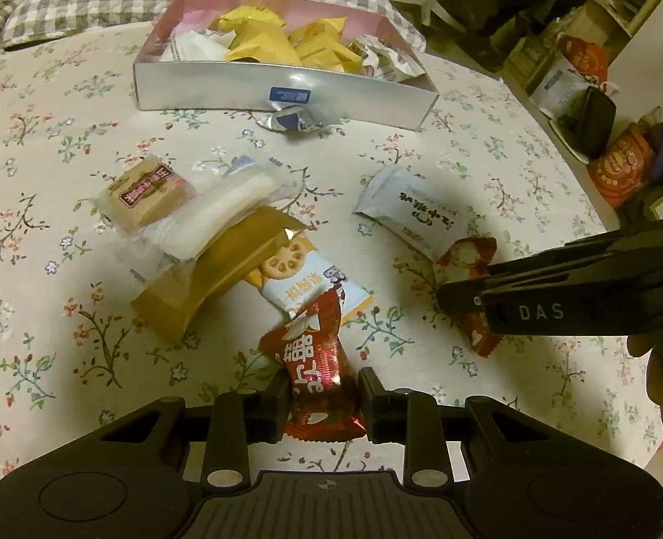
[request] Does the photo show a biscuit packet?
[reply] yes
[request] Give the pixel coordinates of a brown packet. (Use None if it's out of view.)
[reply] (468, 268)
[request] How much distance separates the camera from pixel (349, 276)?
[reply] 20.6 cm.
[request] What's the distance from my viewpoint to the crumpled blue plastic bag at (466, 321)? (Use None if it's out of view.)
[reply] None
